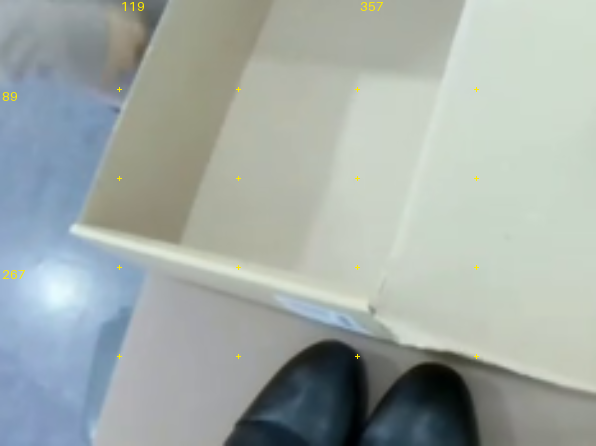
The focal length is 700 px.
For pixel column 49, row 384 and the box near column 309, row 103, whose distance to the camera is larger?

Pixel column 49, row 384, it's more distant.

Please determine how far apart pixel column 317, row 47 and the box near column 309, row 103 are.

That's roughly 0.052m.

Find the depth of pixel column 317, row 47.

The camera is 0.562m from pixel column 317, row 47.

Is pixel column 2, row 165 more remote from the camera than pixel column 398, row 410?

Yes.

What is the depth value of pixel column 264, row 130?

I'd estimate 0.554m.

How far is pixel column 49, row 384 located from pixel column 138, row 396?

Around 1.287m.

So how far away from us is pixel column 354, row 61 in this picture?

Approximately 0.546m.

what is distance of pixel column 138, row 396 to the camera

It's 0.527m away.

